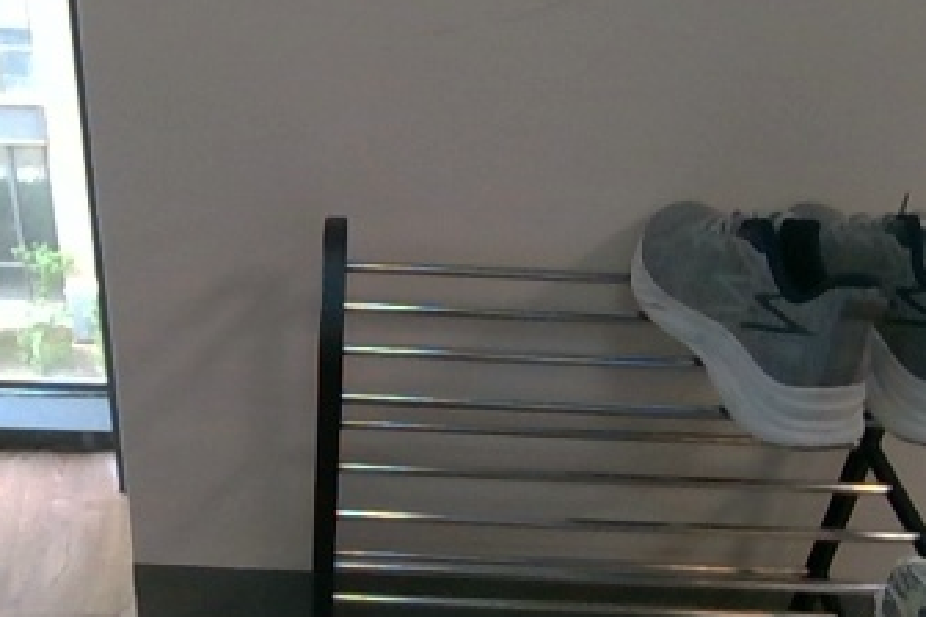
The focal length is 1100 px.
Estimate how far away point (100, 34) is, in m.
0.754
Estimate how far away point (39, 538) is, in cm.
126.1
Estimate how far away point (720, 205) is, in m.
0.785
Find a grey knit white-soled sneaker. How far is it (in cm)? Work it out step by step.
Location: (742, 287)
Edges: (734, 416), (770, 218)
Size in pixels = √((770 - 734)² + (416 - 218)²) = 201 px
True size ≈ 13.1 cm
Depth = focal length × true size / size in pixels = 1100 × 13.1 / 201 = 71.7 cm
